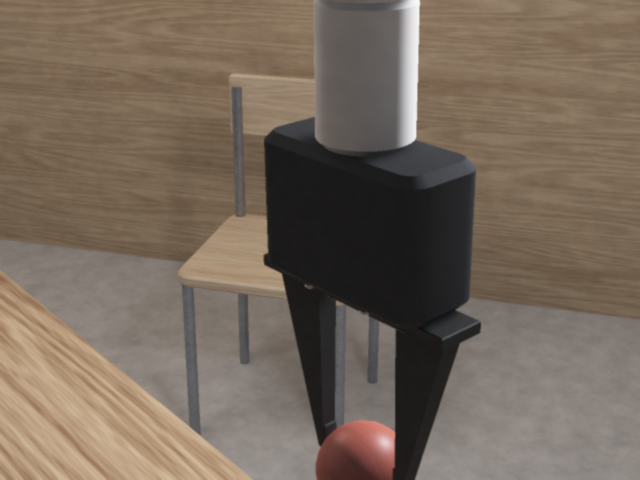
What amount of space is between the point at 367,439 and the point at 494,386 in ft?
8.10

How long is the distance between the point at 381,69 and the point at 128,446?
2.593ft

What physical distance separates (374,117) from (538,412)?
247.7 centimetres

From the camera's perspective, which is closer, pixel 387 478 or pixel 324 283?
pixel 324 283

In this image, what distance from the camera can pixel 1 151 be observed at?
3650mm

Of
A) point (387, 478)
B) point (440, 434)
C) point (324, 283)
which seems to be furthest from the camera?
point (440, 434)

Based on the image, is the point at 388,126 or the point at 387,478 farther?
the point at 387,478

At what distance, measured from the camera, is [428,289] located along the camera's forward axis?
0.40 meters

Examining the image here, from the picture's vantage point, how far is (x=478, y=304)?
131.11 inches

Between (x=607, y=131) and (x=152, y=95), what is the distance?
1458mm

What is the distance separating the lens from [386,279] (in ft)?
1.30

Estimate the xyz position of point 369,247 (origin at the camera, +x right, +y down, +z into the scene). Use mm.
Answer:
(19, 3, 400)

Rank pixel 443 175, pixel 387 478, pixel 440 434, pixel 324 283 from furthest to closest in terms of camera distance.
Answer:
pixel 440 434
pixel 387 478
pixel 324 283
pixel 443 175

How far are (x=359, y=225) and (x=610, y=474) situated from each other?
228.4 cm

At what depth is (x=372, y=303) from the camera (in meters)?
0.41

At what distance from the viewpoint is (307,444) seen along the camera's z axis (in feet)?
8.56

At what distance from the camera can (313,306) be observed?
46.7 centimetres

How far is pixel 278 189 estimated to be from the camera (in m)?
0.43

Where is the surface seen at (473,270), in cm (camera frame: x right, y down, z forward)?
(49.7, 9.9, 333.1)

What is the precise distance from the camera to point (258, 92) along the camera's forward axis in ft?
8.69

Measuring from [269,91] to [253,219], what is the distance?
35.7 centimetres

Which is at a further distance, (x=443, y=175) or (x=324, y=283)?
(x=324, y=283)

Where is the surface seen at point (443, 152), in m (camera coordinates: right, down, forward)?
(0.049, -0.034, 0.405)
